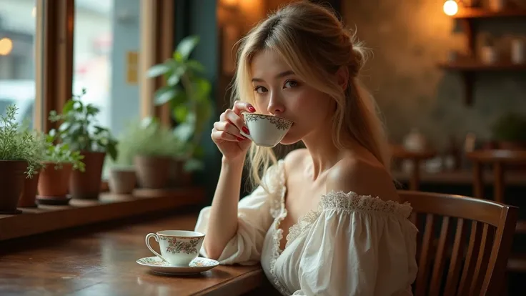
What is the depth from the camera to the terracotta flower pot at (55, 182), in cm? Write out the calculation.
Edge pixels: (38, 180), (69, 180)
Physical size across the line of sight ≈ 10.1 cm
Size in pixels = 69 - 38 = 31 px
Focal length ≈ 640 px
Depth = focal length · physical size / size in pixels = 640 · 10.1 / 31 = 208.5 cm
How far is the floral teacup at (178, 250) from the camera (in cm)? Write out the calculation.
Edge pixels: (145, 241), (202, 244)
Physical size across the line of sight ≈ 13.8 cm
Size in pixels = √((202 - 145)² + (244 - 241)²) = 57 px
Depth = focal length · physical size / size in pixels = 640 · 13.8 / 57 = 154.9 cm
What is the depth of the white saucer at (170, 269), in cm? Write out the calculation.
Edge pixels: (136, 262), (219, 263)
Physical size across the line of sight ≈ 19.9 cm
Size in pixels = √((219 - 136)² + (263 - 262)²) = 83 px
Depth = focal length · physical size / size in pixels = 640 · 19.9 / 83 = 153.4 cm
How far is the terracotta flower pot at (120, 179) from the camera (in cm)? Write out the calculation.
Edge pixels: (108, 181), (136, 181)
Physical size across the line of sight ≈ 11.4 cm
Size in pixels = 136 - 108 = 28 px
Depth = focal length · physical size / size in pixels = 640 · 11.4 / 28 = 260.6 cm
